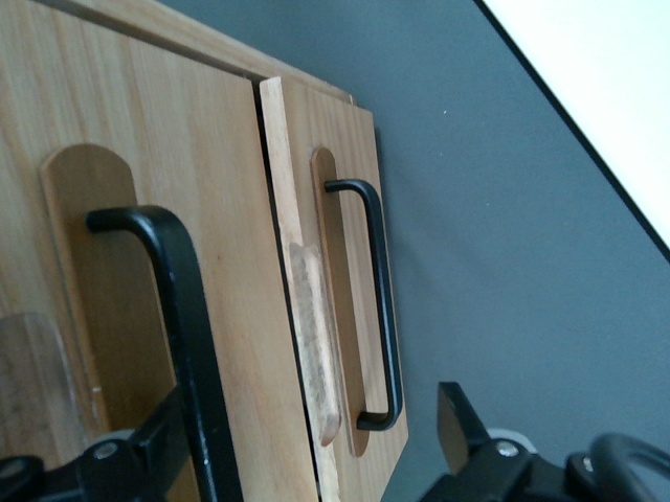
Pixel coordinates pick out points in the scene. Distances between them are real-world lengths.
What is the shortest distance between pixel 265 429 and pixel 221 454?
0.286ft

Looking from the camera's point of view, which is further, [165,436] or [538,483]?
[165,436]

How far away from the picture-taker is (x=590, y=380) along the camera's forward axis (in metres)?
0.337

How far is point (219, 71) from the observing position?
19.5 cm

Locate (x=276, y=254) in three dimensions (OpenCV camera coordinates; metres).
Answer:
(-0.036, 0.002, 0.232)

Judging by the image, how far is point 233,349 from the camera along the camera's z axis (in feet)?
0.632

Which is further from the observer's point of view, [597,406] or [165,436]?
[597,406]

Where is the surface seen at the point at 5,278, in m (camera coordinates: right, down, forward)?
(-0.090, 0.007, 0.107)

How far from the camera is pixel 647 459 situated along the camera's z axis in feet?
0.299

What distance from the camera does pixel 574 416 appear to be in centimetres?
34.8

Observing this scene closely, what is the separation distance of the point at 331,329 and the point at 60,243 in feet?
0.552

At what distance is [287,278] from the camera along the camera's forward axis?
0.776ft

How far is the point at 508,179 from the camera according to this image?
333 mm

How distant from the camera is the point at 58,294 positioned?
0.389 ft

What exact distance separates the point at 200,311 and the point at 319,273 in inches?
5.04

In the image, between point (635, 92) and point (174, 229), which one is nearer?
point (174, 229)

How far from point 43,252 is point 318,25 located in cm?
33.9

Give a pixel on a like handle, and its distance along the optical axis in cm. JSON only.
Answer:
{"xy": [379, 303], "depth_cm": 25.7}
